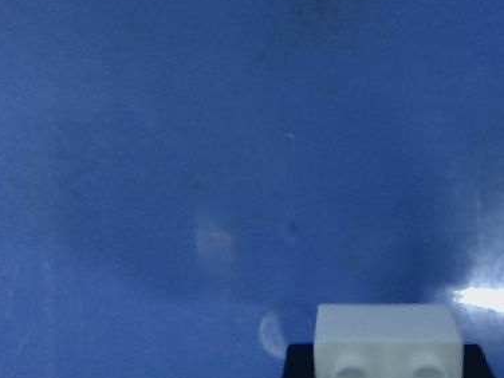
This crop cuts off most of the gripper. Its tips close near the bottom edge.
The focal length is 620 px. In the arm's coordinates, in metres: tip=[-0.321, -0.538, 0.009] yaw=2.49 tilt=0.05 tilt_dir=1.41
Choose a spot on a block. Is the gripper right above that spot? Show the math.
Block: pixel (386, 359)
Spot straight below the gripper: (389, 376)
Offset right in the image ≈ -0.003 m
Offset up in the image ≈ 0.018 m
Image right, in the arm's axes = (cos(yaw), sin(yaw)) = (cos(2.49), sin(2.49)) = (-0.795, 0.606)
Image up, in the arm's axes = (-sin(yaw), cos(yaw)) = (-0.606, -0.795)
Move = offset right × image right + offset up × image up = -0.003 × (-0.795, 0.606) + 0.018 × (-0.606, -0.795) = (-0.009, -0.016) m
Goal = tip + move = (-0.321, -0.538) + (-0.009, -0.016) = (-0.330, -0.554) m
Length of the move = √((-0.009)² + (-0.016)²) = 0.018 m
Lined up (within 0.02 m)? 0.018 < 0.02, so yes
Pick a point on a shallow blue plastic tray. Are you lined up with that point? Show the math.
Shallow blue plastic tray: pixel (244, 78)
Spot straight below the gripper: (389, 376)
Offset right in the image ≈ -0.036 m
Offset up in the image ≈ 0.077 m
Image right, in the arm's axes = (cos(yaw), sin(yaw)) = (cos(2.49), sin(2.49)) = (-0.795, 0.606)
Image up, in the arm's axes = (-sin(yaw), cos(yaw)) = (-0.606, -0.795)
Move = offset right × image right + offset up × image up = -0.036 × (-0.795, 0.606) + 0.077 × (-0.606, -0.795) = (-0.018, -0.083) m
Goal = tip + move = (-0.321, -0.538) + (-0.018, -0.083) = (-0.339, -0.621) m
Length of the move = √((-0.018)² + (-0.083)²) = 0.085 m
Lined up (within 0.02 m)? 0.085 ≥ 0.02, so no
